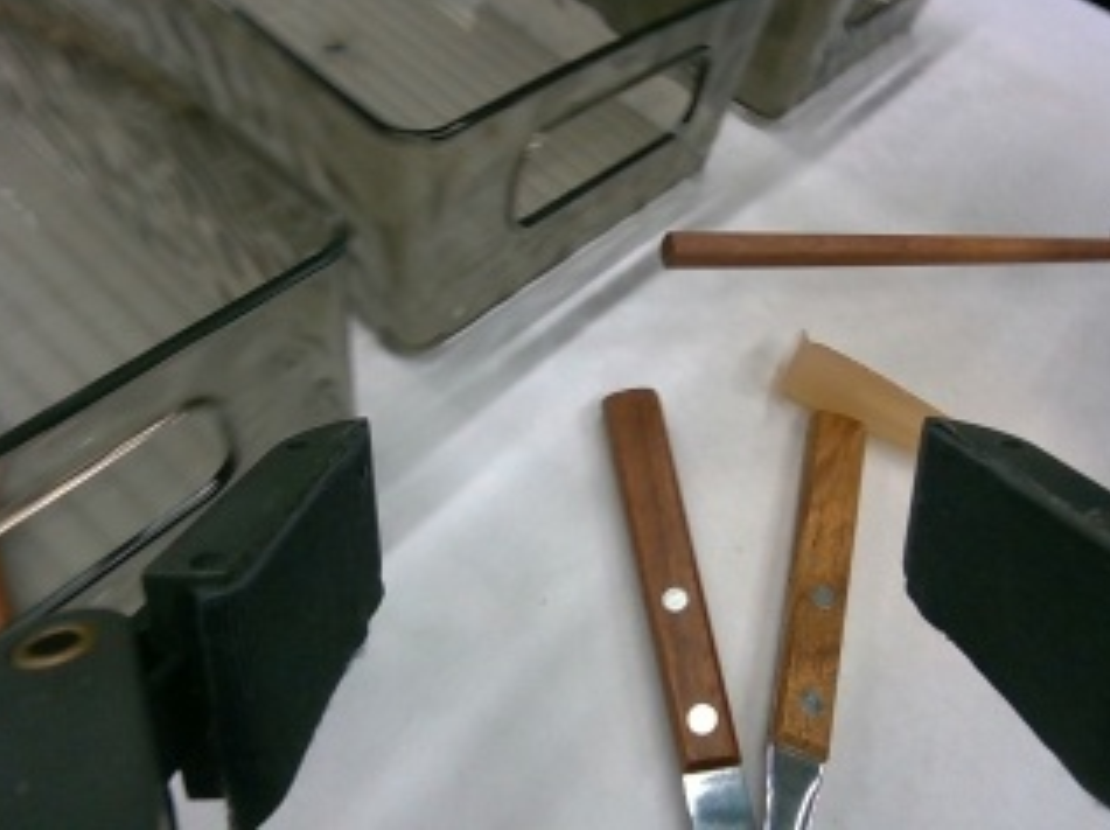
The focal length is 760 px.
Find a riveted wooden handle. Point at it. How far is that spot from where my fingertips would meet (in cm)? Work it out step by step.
Where the fingertips would meet: at (649, 461), depth ≈ 11.4 cm
Riveted wooden handle: at (674, 600), depth ≈ 18.0 cm
Forward = object depth - fingertip depth = 18.0 - 11.4 = 6.6 cm
Right of the fingertips ≈ 1.1 cm
Down from the fingertips ≈ 3.7 cm
Total distance = sqrt(forward^2 + right^2 + down^2) = sqrt(6.6^2 + 1.1^2 + 3.7^2) = 7.6 cm
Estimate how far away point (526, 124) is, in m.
0.18
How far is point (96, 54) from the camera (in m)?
0.17
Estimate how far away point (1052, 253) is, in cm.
21.0
